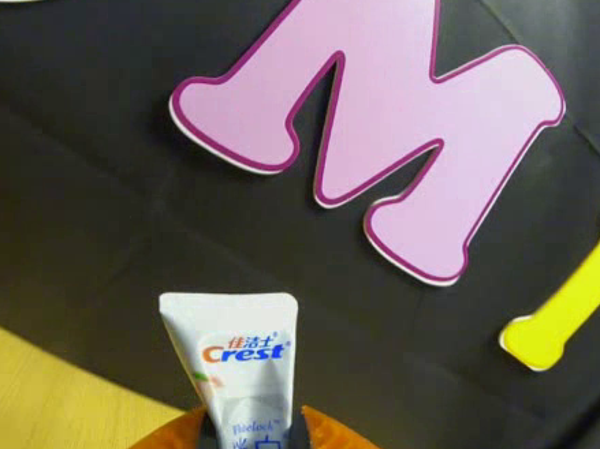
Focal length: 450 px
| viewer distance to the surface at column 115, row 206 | 35.9 centimeters |
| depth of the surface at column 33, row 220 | 34.9 centimeters |
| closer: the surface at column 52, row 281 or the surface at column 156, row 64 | The surface at column 156, row 64 |
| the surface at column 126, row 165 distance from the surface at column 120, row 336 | 20.9 centimeters |
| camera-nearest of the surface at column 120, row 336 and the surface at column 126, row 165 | The surface at column 126, row 165 |
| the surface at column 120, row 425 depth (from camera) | 40.3 centimeters |
